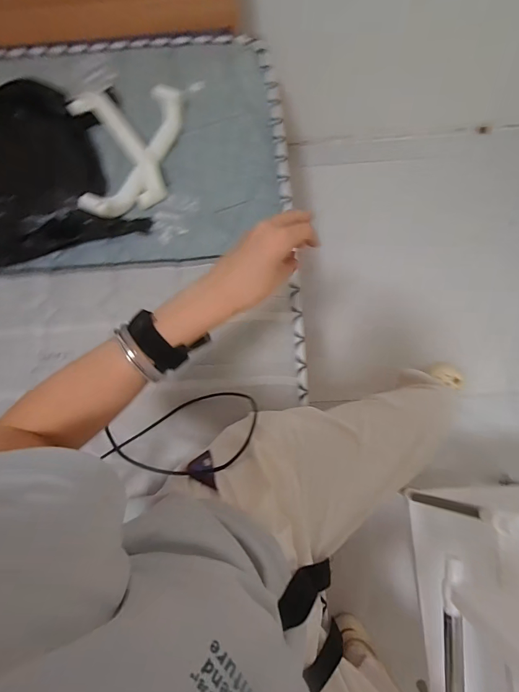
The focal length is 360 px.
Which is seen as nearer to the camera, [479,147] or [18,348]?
[18,348]

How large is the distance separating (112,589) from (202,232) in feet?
2.04

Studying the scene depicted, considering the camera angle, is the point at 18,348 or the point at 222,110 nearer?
the point at 18,348

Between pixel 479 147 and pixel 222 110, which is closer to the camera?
pixel 222 110

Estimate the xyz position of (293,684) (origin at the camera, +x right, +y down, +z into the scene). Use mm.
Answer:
(23, 223, 235)

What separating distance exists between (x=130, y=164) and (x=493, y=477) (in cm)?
111.1

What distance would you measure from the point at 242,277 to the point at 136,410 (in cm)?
36.7

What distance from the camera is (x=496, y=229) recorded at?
131.9cm

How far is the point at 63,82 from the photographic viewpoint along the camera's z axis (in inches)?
31.20

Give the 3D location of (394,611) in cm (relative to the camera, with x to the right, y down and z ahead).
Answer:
(33.6, 66.1, 88.7)

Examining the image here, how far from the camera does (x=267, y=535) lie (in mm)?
402

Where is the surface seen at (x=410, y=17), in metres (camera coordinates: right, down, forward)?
(0.459, -0.997, 1.081)

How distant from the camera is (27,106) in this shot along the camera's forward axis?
2.428ft

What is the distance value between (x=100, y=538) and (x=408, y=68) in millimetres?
1511

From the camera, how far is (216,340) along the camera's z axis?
634 millimetres

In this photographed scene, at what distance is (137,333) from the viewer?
301 mm

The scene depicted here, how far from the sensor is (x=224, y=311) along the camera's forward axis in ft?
1.08

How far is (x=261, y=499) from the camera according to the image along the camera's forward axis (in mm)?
426

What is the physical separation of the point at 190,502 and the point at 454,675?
1.365 ft

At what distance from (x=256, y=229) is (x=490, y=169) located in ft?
4.50

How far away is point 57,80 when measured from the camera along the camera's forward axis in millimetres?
793

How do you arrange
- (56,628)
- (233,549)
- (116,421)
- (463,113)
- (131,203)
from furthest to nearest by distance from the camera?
1. (463,113)
2. (131,203)
3. (116,421)
4. (233,549)
5. (56,628)

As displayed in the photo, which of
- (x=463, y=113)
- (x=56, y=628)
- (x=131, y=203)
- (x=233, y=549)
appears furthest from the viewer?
(x=463, y=113)
